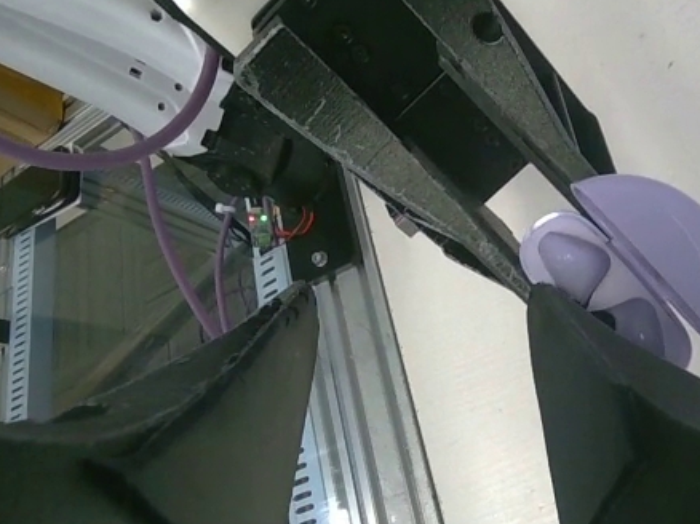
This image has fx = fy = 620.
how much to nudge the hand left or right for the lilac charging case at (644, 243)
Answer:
4.8 cm to the right or so.
